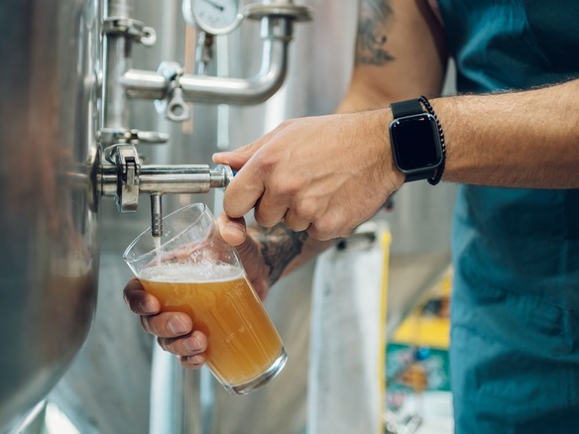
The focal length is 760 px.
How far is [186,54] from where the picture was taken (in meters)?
1.13

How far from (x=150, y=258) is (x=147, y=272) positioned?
13 millimetres

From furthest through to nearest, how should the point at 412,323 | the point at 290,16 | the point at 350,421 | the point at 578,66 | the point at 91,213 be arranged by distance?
the point at 412,323
the point at 350,421
the point at 290,16
the point at 578,66
the point at 91,213

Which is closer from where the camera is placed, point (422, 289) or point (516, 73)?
point (516, 73)

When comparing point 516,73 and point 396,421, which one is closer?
point 516,73

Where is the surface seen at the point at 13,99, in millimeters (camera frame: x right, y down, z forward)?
(-160, -68, 434)

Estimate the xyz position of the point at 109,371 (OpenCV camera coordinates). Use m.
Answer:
(-0.27, 0.23, 1.14)

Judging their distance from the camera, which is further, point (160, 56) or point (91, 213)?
point (160, 56)

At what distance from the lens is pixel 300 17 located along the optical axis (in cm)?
108

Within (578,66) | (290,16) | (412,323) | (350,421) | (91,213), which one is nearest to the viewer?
(91,213)

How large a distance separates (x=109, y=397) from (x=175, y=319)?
1.88 feet

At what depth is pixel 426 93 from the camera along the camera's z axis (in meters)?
1.01

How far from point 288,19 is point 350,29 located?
0.70ft

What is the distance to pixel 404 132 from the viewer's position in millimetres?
644

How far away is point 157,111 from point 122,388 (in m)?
0.43

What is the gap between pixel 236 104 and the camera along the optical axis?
106 centimetres

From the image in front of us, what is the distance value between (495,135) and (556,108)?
55 mm

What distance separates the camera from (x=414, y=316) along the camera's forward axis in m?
2.70

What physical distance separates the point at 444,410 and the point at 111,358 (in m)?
1.64

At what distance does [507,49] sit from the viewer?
2.73ft

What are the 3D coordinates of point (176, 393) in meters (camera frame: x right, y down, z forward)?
(-0.16, 0.26, 1.10)

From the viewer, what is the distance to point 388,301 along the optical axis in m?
1.62

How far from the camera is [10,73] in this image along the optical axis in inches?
16.9
